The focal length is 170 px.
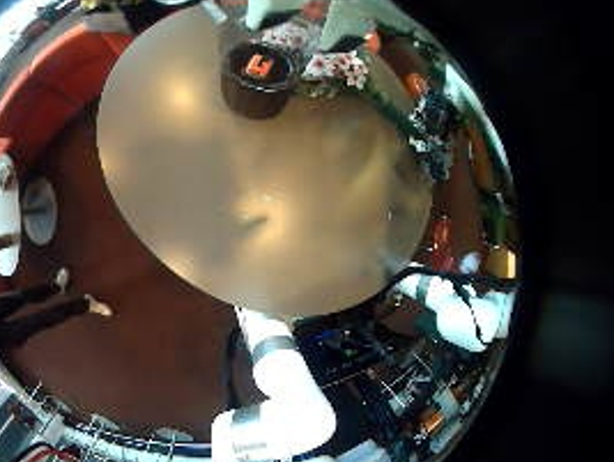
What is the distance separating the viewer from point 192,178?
0.770ft

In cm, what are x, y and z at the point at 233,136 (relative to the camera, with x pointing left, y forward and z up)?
(10.8, 26.1, 16.6)

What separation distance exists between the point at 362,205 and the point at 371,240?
79mm

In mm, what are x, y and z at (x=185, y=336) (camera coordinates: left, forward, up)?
(765, 844, -757)

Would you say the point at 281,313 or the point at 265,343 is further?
the point at 281,313

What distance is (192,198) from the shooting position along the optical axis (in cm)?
23.7

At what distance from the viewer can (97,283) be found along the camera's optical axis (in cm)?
51.2

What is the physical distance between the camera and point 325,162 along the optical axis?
34.3 centimetres

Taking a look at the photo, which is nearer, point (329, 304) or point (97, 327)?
point (329, 304)

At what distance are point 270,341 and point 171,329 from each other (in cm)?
108.2

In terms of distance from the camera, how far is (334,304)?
0.394m

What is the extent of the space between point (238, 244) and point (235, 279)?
65mm

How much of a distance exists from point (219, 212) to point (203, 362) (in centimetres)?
134.1

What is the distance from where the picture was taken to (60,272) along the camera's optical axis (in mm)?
297

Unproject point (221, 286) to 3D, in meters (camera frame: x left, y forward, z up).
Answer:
(0.146, 0.275, -0.101)

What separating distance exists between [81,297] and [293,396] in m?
1.424

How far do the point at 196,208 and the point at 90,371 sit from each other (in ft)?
7.348

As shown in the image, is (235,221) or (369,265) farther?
(369,265)

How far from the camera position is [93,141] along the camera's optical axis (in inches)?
17.65

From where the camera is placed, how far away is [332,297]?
1.272ft

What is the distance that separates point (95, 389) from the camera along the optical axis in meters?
0.337
